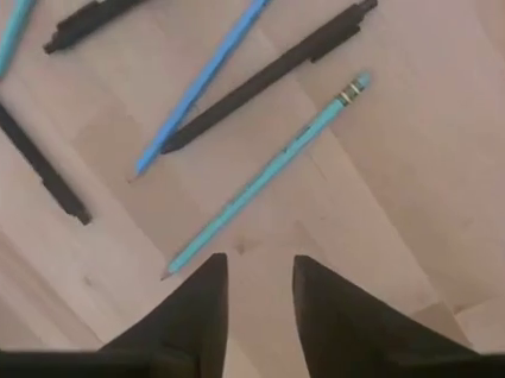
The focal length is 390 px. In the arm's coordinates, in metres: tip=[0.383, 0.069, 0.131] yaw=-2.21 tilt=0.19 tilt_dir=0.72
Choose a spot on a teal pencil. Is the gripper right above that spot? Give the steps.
Teal pencil: pixel (264, 172)
Going straight down, the gripper lands at: (287, 172)
Gap right in the picture ≈ -0.015 m
Gap up in the picture ≈ 0.000 m
Picture right, in the arm's axes = (cos(yaw), sin(yaw)) = (cos(-2.21), sin(-2.21)) = (-0.597, -0.803)
Picture up, in the arm's axes = (-sin(yaw), cos(yaw)) = (0.803, -0.597)
Move = gap right × picture right + gap up × picture up = -0.015 × (-0.597, -0.803) + 0.000 × (0.803, -0.597) = (0.009, 0.012) m
Target = tip + move = (0.383, 0.069) + (0.009, 0.012) = (0.392, 0.081) m
Length of the move = √(0.009² + 0.012²) = 0.015 m
Lined up (within 0.02 m)? 0.015 < 0.02, so yes
